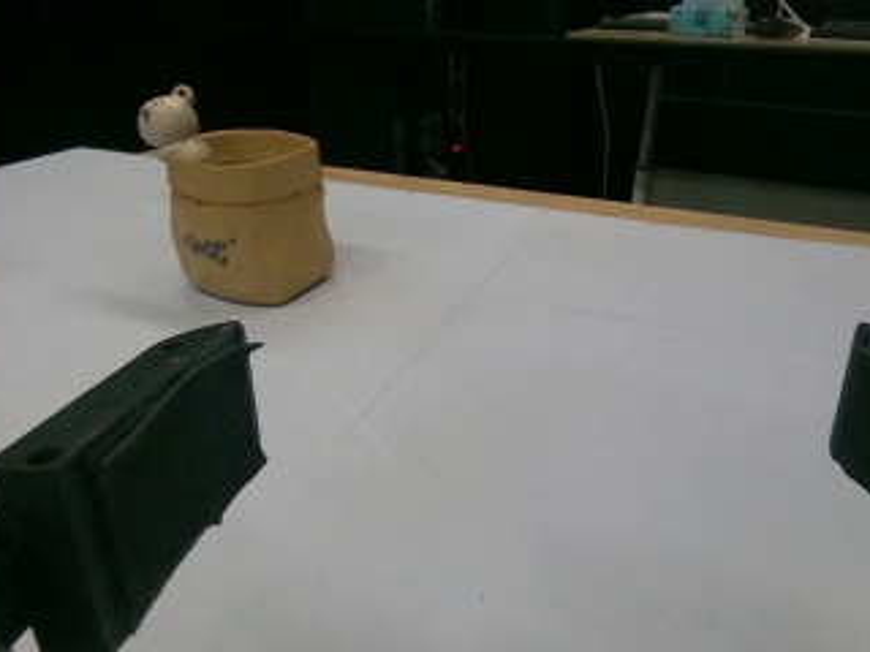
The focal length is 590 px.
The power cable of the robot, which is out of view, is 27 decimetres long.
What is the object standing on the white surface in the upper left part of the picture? It is a tan, sack-shaped pot with a small animal figure on its rim.
How far off is the tan pot @ (251, 215) from whoever took this picture? Give it in mm. Roughly is fine. Reply in plain English. Maybe 288 mm.
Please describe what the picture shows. The picture shows a tan, sack-shaped pot with a small pale animal figure on its rim, standing on a white tabletop beyond the two dark jaws of a gripper, with a dark background and another desk behind.
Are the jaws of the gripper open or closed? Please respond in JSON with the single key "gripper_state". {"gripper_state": "open"}
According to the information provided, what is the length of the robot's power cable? 27 decimetres
